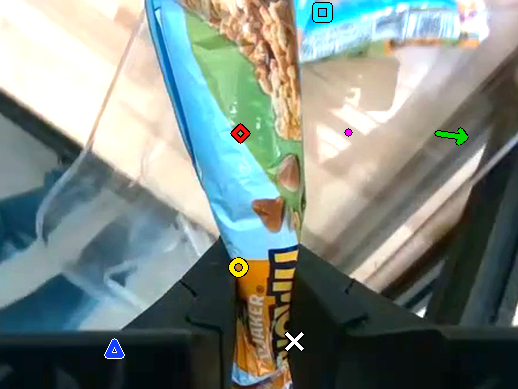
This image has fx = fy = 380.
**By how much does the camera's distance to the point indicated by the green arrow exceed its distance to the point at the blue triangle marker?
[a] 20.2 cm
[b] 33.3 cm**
a

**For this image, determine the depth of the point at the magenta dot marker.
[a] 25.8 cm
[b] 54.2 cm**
a

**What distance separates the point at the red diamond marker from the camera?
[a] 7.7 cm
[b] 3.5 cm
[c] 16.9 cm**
a

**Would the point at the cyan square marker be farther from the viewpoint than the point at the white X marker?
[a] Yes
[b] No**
a

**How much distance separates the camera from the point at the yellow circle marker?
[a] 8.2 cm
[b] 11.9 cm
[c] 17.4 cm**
a

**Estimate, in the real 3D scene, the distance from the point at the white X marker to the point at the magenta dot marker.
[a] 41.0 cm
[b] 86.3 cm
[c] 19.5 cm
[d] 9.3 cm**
c

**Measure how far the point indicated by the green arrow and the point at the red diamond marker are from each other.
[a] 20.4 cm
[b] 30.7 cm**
a

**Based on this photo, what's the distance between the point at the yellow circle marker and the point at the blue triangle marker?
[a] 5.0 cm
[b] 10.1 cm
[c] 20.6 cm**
a

